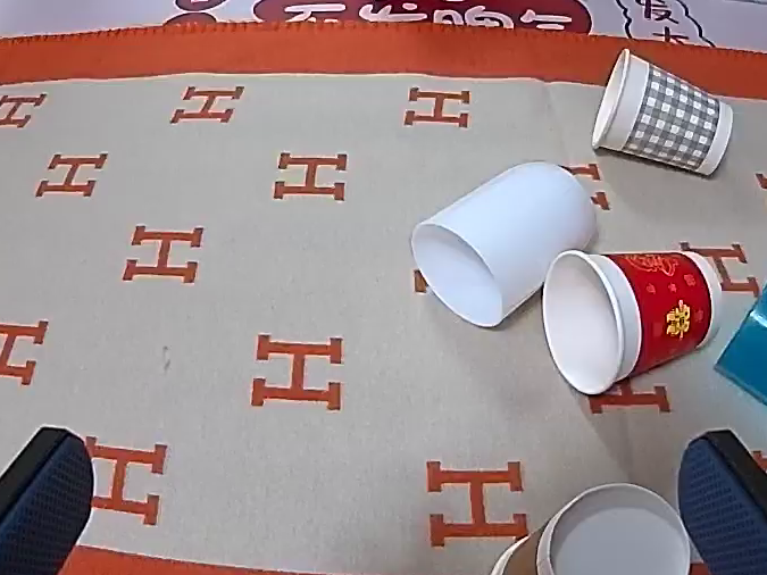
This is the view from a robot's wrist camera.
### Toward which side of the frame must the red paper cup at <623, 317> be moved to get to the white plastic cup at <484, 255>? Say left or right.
left

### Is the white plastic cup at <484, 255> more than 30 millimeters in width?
yep

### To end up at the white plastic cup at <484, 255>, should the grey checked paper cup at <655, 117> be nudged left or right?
left

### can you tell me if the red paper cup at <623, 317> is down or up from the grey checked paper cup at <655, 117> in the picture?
down

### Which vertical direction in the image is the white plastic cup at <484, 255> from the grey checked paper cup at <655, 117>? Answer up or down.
down

